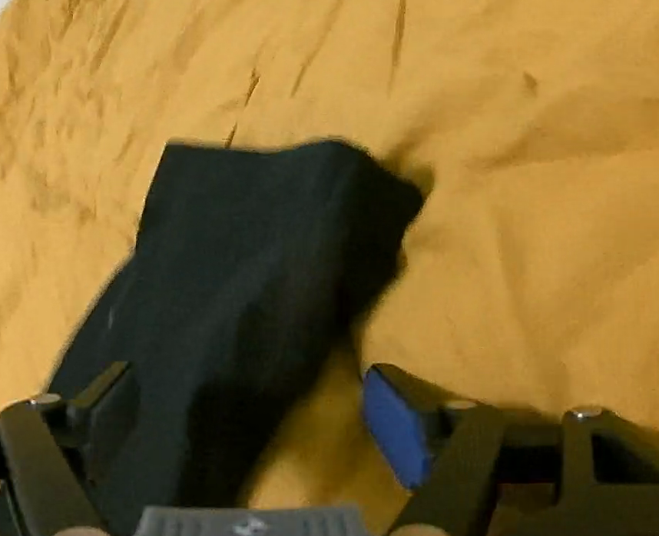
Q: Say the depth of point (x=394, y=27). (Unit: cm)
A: 23.8
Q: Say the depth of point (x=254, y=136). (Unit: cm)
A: 29.9
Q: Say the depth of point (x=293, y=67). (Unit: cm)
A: 29.5
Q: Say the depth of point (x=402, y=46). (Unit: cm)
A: 23.3
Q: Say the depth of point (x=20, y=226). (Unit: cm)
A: 60.7
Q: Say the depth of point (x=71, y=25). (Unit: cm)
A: 102.7
